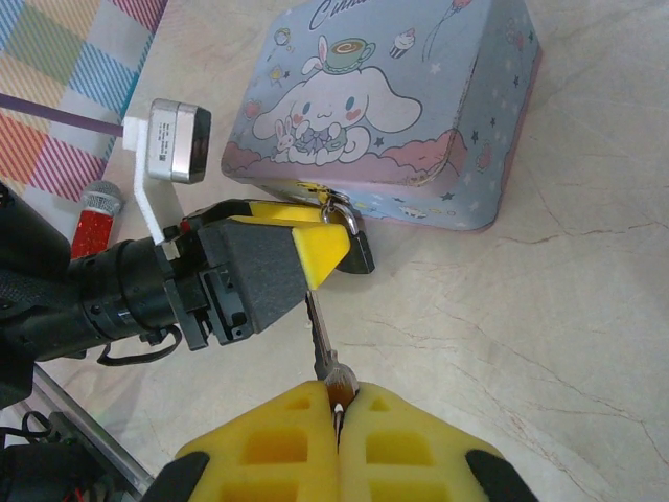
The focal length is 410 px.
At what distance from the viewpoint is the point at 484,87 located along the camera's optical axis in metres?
0.181

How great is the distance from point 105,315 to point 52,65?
24.82 inches

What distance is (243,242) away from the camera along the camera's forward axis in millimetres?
183

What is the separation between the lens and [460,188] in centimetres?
18.4

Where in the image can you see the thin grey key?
[322, 335]

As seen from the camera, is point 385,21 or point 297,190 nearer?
point 385,21

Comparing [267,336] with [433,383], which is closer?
[433,383]

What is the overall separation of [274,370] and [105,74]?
65.0 centimetres

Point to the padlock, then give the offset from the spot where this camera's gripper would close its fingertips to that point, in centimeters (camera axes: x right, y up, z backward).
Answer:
[355, 249], offset (1.1, 3.6, -15.6)

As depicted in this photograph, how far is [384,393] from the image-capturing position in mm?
85

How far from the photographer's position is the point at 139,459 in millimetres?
372

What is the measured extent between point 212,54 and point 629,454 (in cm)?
56.5

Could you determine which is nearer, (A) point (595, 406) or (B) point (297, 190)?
(A) point (595, 406)

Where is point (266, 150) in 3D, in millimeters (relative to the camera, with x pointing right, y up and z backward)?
(-42, 60, -245)

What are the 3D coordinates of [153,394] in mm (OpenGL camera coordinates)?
(-175, -138, -388)

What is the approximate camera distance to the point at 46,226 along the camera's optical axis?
7.89 inches

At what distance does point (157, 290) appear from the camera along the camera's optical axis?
0.200m

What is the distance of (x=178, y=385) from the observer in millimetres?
369

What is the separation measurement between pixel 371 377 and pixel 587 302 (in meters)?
0.126
